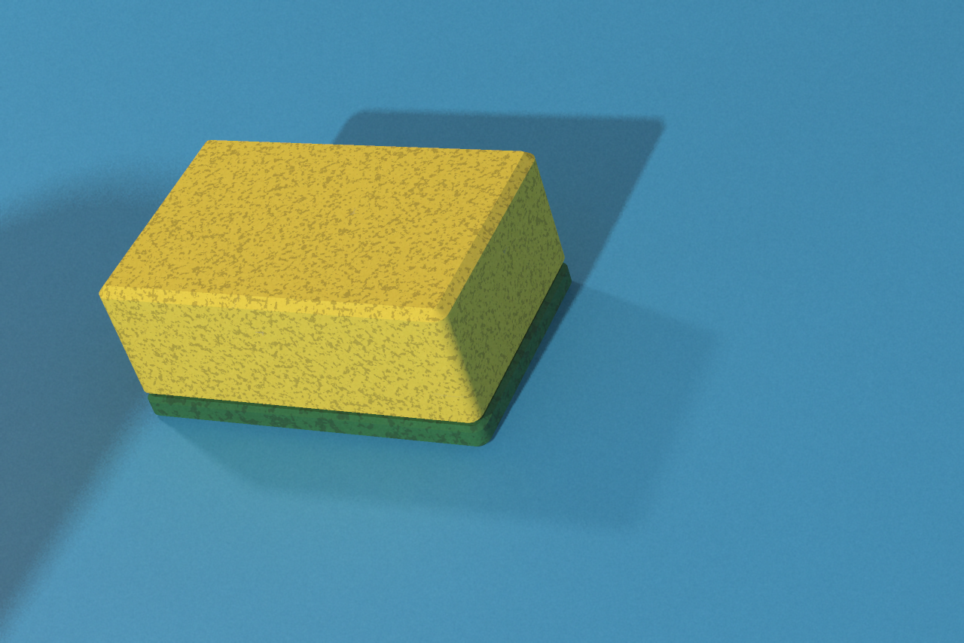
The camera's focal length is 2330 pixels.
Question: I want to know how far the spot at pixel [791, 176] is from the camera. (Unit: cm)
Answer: 54

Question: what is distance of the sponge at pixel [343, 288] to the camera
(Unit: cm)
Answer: 48

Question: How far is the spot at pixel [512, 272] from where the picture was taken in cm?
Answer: 50

